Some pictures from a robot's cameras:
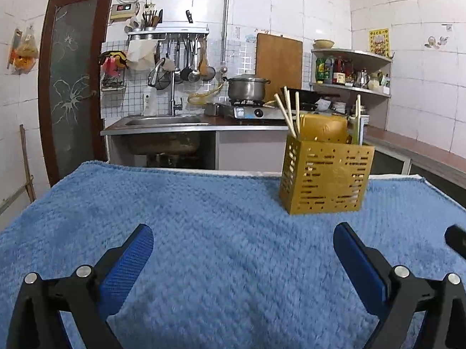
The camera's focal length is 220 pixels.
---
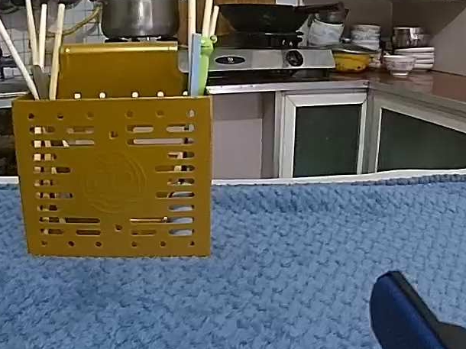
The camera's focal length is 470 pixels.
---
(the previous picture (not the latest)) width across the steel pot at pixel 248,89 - 23 cm
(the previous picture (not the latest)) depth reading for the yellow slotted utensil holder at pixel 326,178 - 35 cm
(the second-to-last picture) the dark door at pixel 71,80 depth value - 125 cm
